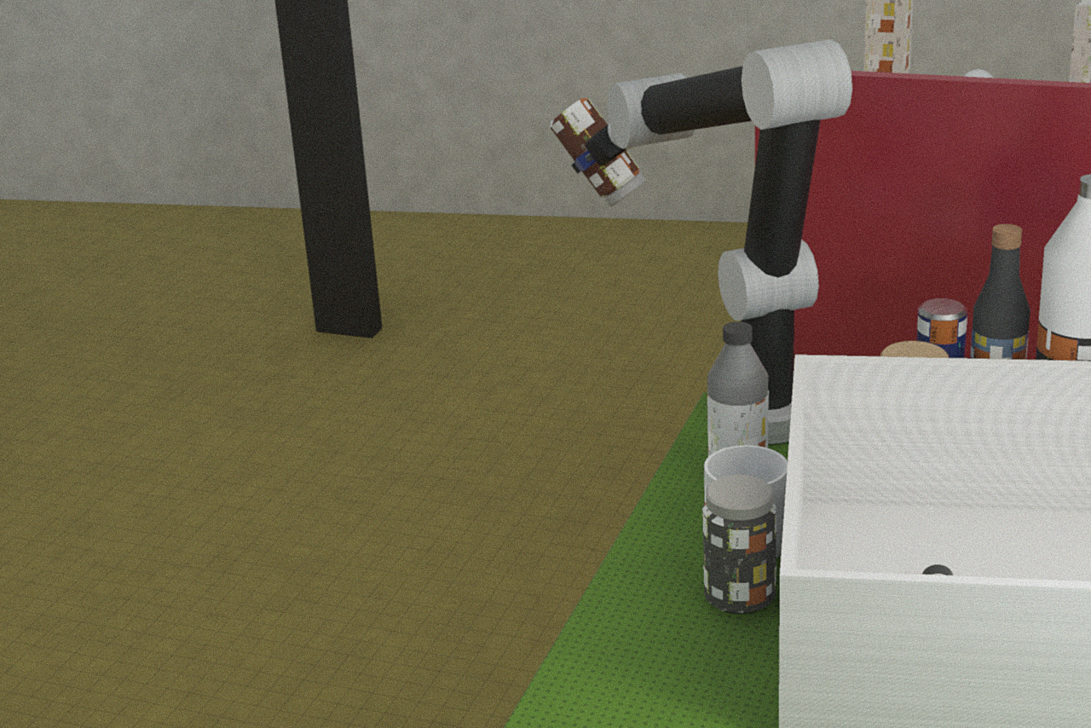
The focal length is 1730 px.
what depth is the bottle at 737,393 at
Approx. 1.77m.
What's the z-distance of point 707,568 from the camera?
Approx. 1.63m.
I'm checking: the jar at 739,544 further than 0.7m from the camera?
Yes.
